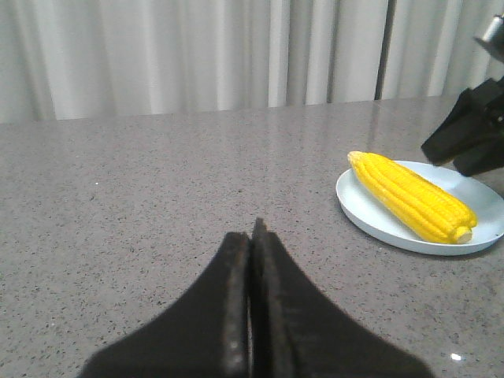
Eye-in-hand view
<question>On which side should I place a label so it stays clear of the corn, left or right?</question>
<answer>left</answer>
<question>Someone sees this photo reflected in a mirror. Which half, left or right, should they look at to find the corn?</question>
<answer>left</answer>
